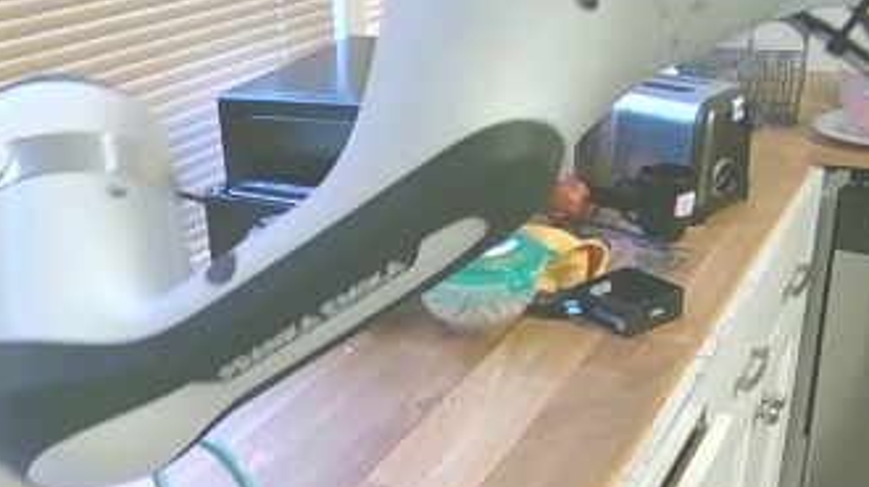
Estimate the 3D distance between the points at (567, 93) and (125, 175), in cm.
18.3
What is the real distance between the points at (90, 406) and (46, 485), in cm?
5.2
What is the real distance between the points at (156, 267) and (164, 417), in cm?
6.4
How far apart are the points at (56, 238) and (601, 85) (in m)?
0.211
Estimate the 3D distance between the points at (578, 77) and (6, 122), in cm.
23.0
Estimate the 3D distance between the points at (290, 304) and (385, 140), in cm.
6.5
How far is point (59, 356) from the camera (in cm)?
38.4
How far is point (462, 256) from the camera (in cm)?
37.9
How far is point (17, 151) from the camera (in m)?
0.419
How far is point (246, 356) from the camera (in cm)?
38.1
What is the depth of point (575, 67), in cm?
34.3
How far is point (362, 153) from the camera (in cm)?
35.3
